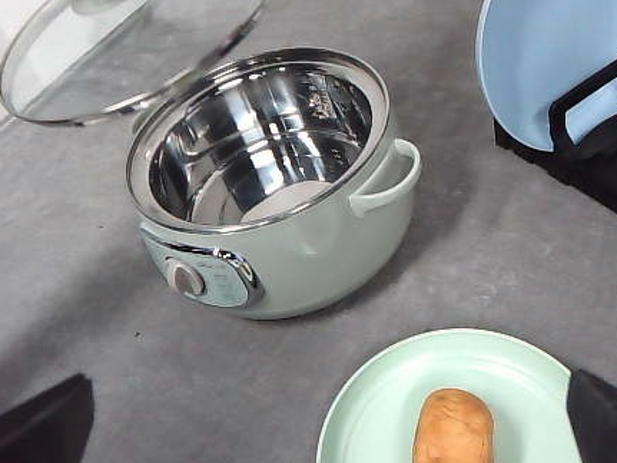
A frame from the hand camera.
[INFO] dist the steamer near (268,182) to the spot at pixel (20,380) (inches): 12.0
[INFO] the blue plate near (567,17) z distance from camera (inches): 23.4
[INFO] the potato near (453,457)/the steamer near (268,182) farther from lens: steamer
